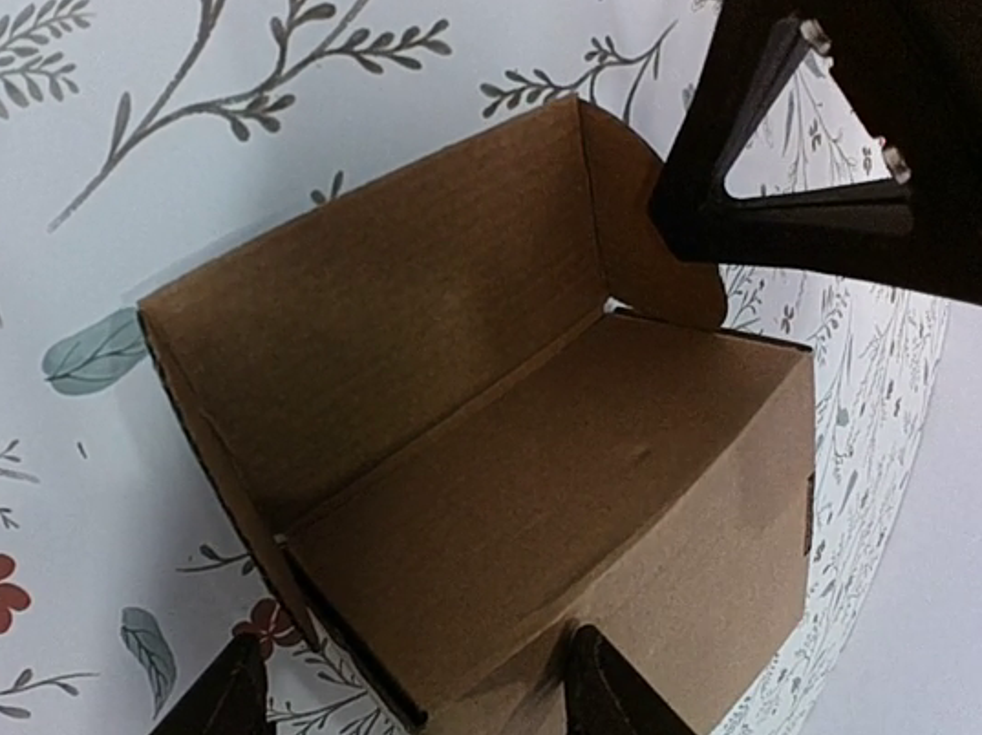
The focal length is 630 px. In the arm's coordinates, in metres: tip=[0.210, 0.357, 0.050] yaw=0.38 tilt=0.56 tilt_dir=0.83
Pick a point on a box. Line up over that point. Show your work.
Box: at (467, 461)
Going straight down, the gripper lands at: (414, 661)
Gap right in the picture ≈ 0.028 m
Gap up in the picture ≈ 0.021 m
Picture right, in the arm's axes = (cos(yaw), sin(yaw)) = (cos(0.38), sin(0.38)) = (0.929, 0.371)
Picture up, in the arm's axes = (-sin(yaw), cos(yaw)) = (-0.371, 0.929)
Move = gap right * picture right + gap up * picture up = 0.028 * (0.929, 0.371) + 0.021 * (-0.371, 0.929) = (0.018, 0.030) m
Goal = tip + move = (0.210, 0.357) + (0.018, 0.030) = (0.228, 0.387) m
Distance to move = sqrt(0.018^2 + 0.030^2) = 0.035 m
Lined up to begin with (within 0.02 m)? 0.035 >= 0.02, so no
